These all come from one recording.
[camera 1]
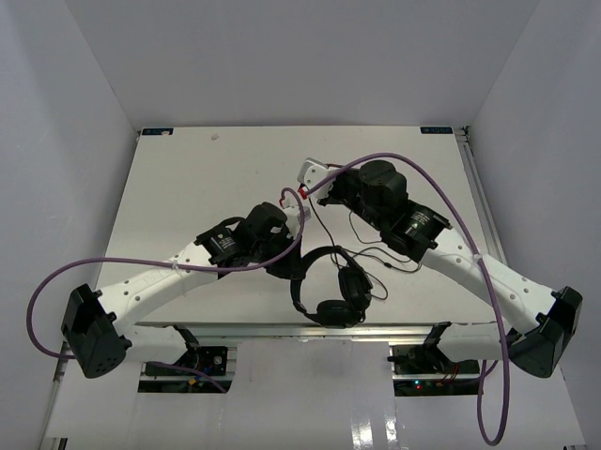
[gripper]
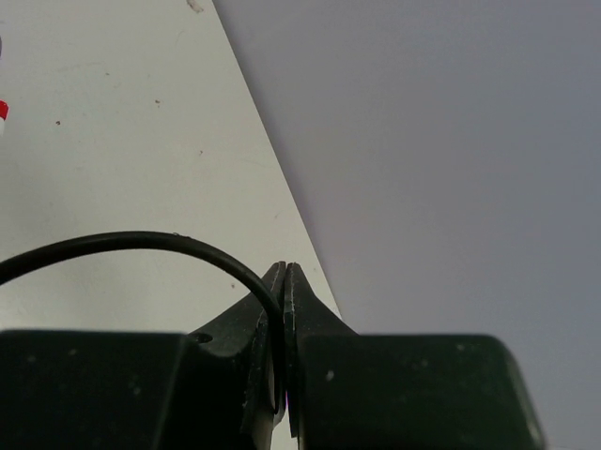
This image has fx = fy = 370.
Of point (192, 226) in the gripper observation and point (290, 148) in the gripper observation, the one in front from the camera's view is point (192, 226) in the gripper observation.
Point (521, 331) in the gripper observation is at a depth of 57.8cm.
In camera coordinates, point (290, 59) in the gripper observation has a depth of 62.3cm.
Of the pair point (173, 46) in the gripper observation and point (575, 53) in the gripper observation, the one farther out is point (173, 46) in the gripper observation.
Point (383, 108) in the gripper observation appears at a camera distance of 57.0cm.
